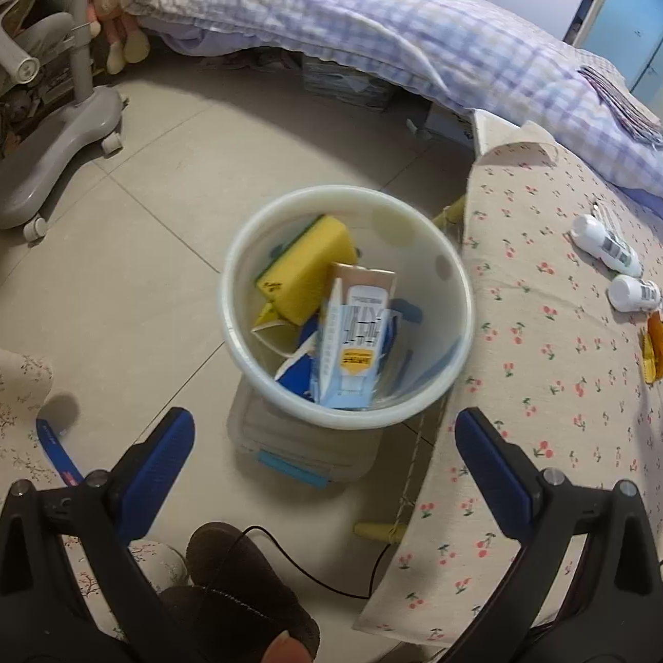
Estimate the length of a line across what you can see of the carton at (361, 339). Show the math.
Real size ≈ 5.6 cm
Edge pixels: (319, 329), (385, 346)
Size in pixels = √((385 - 319)² + (346 - 329)²) = 68 px
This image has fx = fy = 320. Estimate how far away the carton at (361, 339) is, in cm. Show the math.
Distance from the camera = focal length · real size / size in pixels = 320 · 5.6 / 68 = 26.4 cm
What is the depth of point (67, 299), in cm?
49.2
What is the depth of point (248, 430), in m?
0.343
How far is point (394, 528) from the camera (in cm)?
31.4
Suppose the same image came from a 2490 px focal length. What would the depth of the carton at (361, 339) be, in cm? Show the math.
Distance from the camera = focal length · real size / size in pixels = 2490 · 5.6 / 68 = 205.1 cm
